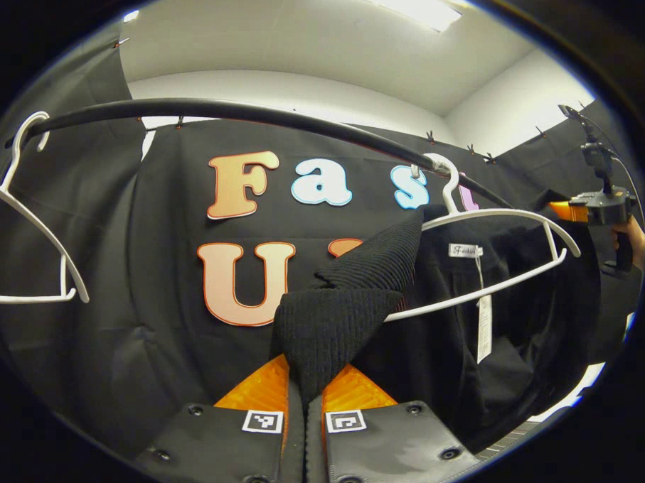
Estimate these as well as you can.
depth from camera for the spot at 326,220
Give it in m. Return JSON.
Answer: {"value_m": 0.800}
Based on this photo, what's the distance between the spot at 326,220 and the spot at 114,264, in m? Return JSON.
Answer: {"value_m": 0.787}
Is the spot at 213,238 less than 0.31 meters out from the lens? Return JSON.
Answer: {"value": false}
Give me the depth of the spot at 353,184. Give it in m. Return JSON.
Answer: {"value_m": 0.875}
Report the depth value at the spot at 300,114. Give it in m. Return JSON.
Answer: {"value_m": 0.162}
